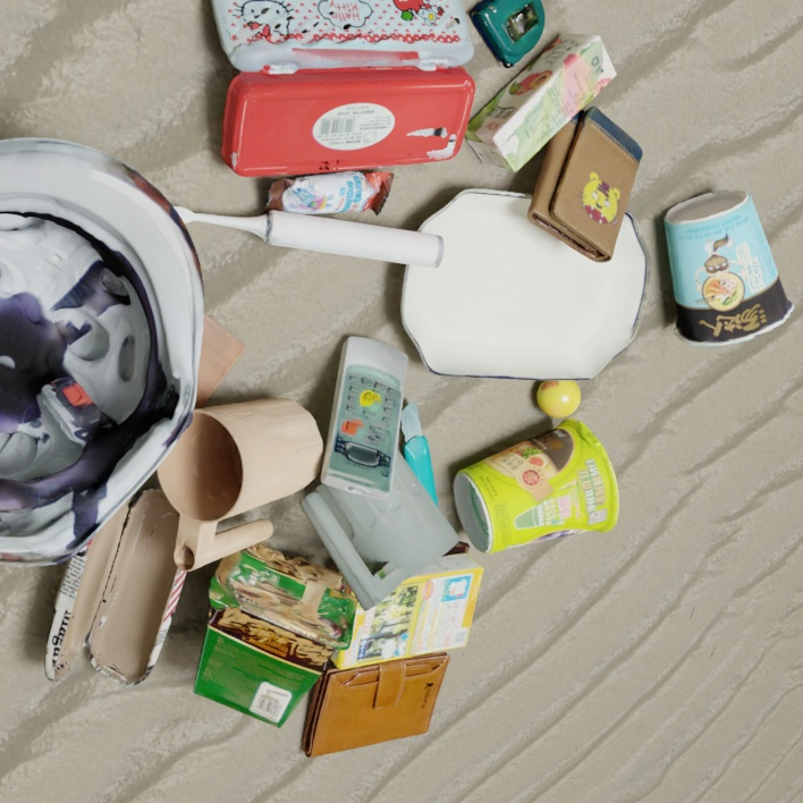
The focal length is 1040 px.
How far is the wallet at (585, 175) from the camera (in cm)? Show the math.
Edge pixels: (606, 116), (567, 245)
Actual size parallel to the image plane ≈ 11.4 cm
Size in pixels = √((606 − 567)² + (245 − 116)²) = 135 px
Distance from the camera = focal length × actual size / size in pixels = 1040 × 11.4 / 135 = 87.8 cm
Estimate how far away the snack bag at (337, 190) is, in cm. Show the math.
Edge pixels: (269, 191), (390, 191)
Actual size parallel to the image plane ≈ 9.3 cm
Size in pixels = 390 − 269 = 121 px
Distance from the camera = focal length × actual size / size in pixels = 1040 × 9.3 / 121 = 79.9 cm
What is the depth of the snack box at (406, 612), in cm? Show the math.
Edge pixels: (332, 662), (482, 572)
Actual size parallel to the image plane ≈ 15.8 cm
Size in pixels = √((482 − 332)² + (662 − 572)²) = 175 px
Distance from the camera = focal length × actual size / size in pixels = 1040 × 15.8 / 175 = 93.9 cm
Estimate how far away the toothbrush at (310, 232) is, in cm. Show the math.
Edge pixels: (178, 214), (443, 251)
Actual size parallel to the image plane ≈ 20.2 cm
Size in pixels = √((443 − 178)² + (251 − 214)²) = 268 px
Distance from the camera = focal length × actual size / size in pixels = 1040 × 20.2 / 268 = 78.4 cm
